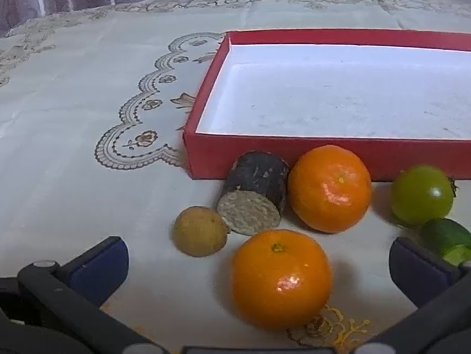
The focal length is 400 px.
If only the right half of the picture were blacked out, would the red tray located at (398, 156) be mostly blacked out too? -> yes
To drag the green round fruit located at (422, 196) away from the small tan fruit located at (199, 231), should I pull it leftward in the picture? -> no
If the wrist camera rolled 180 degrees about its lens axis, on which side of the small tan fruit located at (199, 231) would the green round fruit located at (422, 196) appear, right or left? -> left
